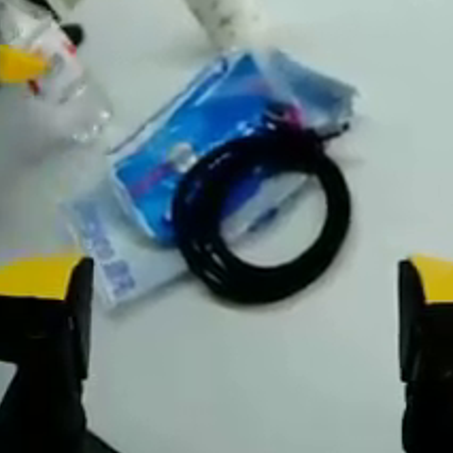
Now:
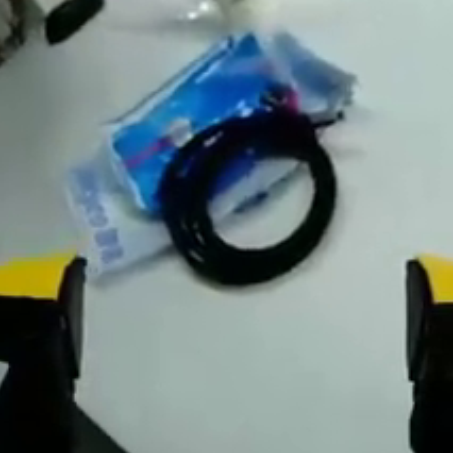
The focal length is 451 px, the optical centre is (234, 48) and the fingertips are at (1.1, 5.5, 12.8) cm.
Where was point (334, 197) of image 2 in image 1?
[348, 210]
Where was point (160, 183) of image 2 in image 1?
[170, 209]
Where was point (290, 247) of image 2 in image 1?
[306, 262]
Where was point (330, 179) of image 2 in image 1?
[343, 192]
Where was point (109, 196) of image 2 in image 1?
[114, 228]
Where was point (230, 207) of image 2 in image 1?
[244, 226]
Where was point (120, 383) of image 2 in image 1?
[139, 408]
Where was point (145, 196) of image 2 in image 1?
[153, 224]
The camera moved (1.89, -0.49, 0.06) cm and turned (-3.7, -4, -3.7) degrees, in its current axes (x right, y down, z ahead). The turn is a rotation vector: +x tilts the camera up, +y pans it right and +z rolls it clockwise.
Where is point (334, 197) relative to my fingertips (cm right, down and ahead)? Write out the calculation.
In image 1: (348, 210)
Lens distortion: significant, but it mostly cancels in the depth
Corrected for the turn = (348, 210) rotated by (3.7, 4, 3.7) degrees = (369, 189)
Shift in x = 369 − 334 = 35 px
Pixels from centre = 369 − 234 = 135 px
Depth = (focal length × move right − pixels from centre × move ahead) ÷ shift = (451 × 1.89 − 135 × 0.06) ÷ 35 = (852.39 − 8.1) ÷ 35 = 844.29 ÷ 35 = 24.1 cm
Right of the camera ≈ 5.6 cm
Down from the camera ≈ 8.4 cm
Offset = (right, down, depth) − fingertips = (5.6, 8.4, 24.1) − (1.1, 5.5, 12.8) = (4.5, 2.9, 11.3) cm
Between the fingers? no
